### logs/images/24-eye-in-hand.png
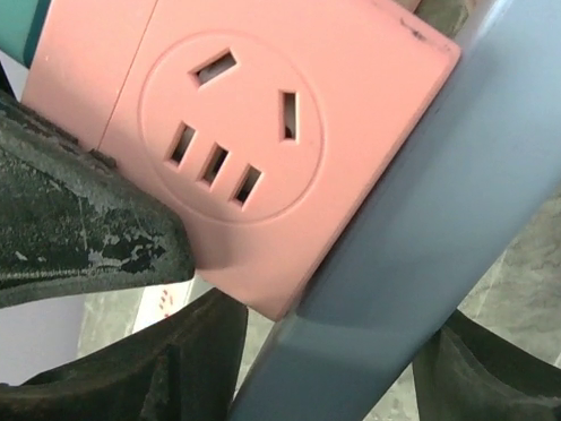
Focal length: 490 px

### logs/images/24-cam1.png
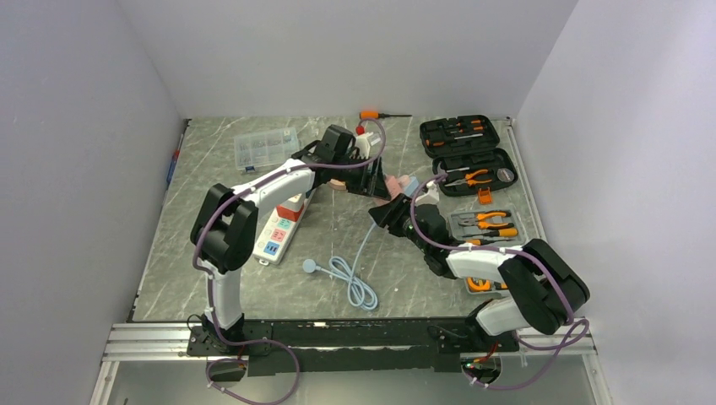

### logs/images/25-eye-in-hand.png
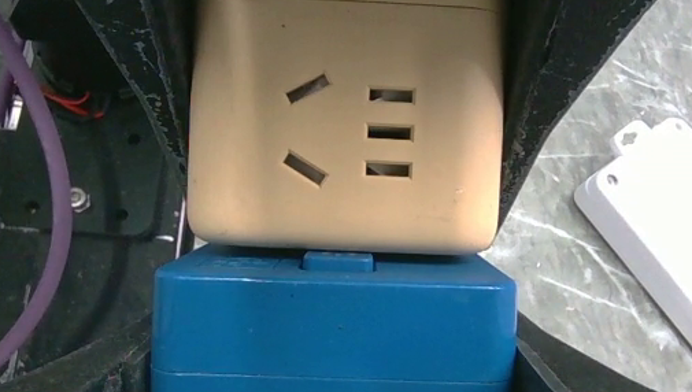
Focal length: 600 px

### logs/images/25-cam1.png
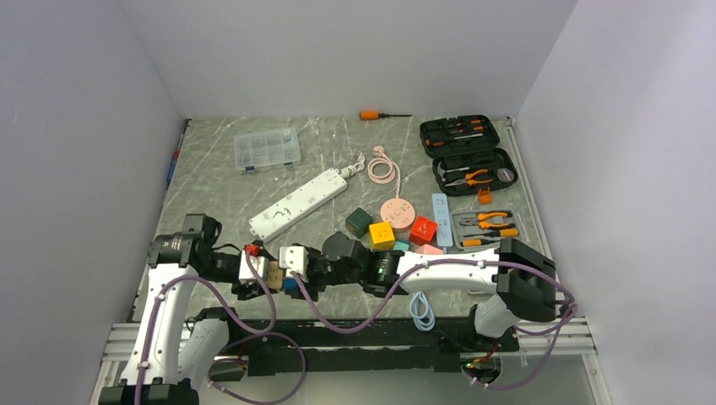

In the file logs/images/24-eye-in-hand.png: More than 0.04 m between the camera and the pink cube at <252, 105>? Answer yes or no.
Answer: Yes
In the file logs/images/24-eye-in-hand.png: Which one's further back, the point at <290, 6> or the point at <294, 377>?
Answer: point at <294, 377>
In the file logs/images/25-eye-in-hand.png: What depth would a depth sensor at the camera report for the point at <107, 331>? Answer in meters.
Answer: 0.277
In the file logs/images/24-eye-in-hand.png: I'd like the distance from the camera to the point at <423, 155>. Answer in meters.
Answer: 0.082
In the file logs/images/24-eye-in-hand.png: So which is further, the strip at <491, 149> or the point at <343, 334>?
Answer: point at <343, 334>
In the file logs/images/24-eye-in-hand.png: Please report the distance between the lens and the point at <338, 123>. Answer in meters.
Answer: 0.075
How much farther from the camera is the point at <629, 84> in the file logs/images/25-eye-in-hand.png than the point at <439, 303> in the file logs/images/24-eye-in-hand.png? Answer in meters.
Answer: 0.290
